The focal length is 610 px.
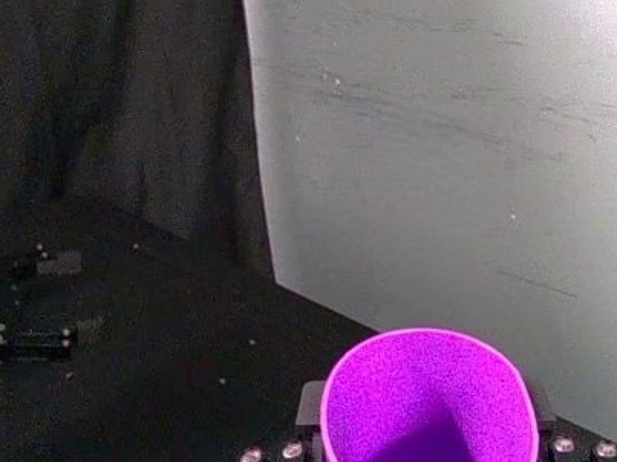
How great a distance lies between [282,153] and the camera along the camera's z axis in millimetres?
1088

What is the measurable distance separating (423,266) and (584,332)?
262mm

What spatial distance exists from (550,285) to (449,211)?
0.178 m

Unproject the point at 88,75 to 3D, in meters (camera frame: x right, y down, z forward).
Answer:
(-0.331, -0.236, 0.935)

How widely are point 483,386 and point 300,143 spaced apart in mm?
916

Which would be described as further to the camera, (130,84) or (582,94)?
(130,84)

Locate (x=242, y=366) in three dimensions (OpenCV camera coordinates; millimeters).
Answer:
(-61, 128, 596)

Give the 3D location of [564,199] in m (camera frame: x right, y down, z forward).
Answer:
(0.333, -0.040, 0.753)

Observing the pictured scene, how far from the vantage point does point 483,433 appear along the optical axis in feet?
0.517

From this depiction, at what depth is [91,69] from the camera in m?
0.934

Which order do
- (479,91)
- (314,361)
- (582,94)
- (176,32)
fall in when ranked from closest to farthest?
(314,361)
(582,94)
(479,91)
(176,32)

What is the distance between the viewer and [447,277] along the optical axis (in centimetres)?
92.6

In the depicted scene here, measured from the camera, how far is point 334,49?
3.050 feet

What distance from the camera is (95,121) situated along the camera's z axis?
0.980m

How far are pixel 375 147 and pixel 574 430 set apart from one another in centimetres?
54.2

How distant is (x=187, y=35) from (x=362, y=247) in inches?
17.68

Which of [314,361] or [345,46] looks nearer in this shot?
[314,361]

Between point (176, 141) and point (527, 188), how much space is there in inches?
22.96

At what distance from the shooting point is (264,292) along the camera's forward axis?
2.340 ft

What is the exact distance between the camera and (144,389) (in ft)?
1.878

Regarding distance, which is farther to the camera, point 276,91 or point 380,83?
point 276,91

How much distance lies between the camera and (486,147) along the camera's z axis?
80.5 centimetres

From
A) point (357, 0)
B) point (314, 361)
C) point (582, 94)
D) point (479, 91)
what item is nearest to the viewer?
point (314, 361)
